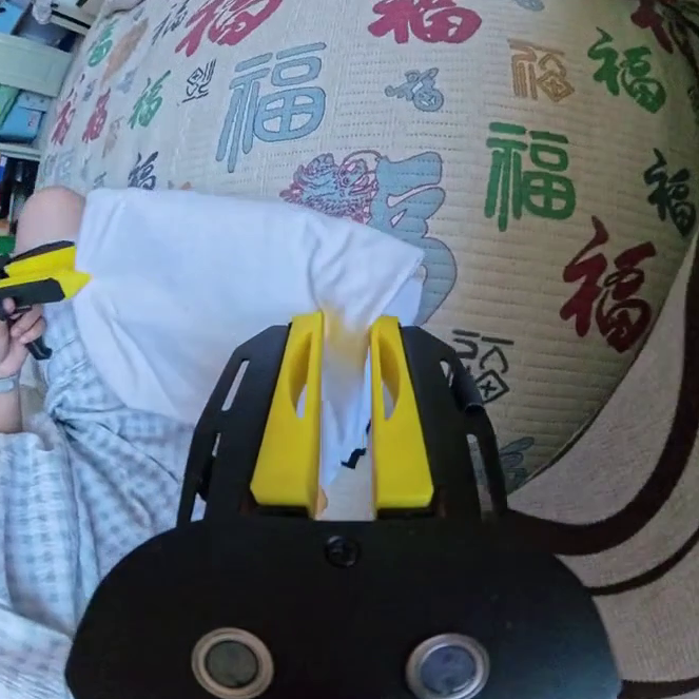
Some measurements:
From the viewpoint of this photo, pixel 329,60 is 193 mm away.
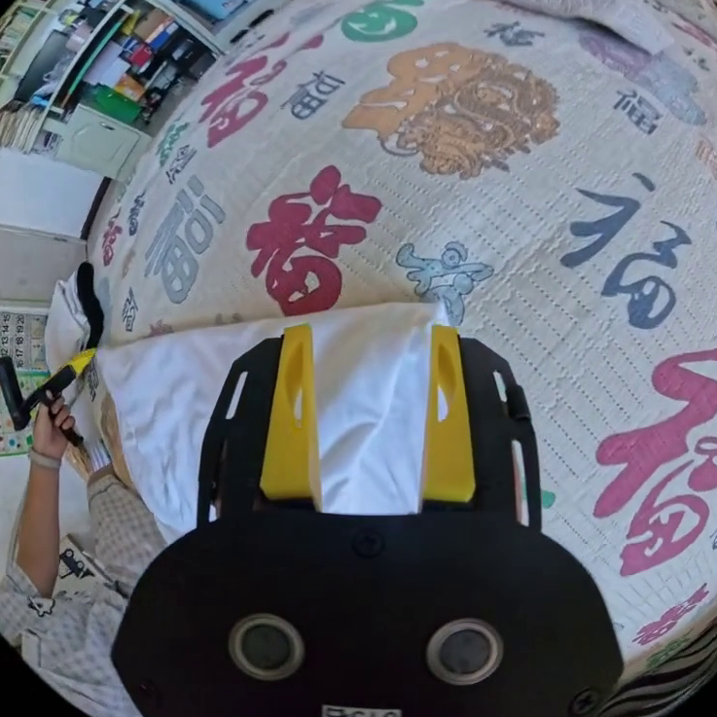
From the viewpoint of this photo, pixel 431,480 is 63 mm away.
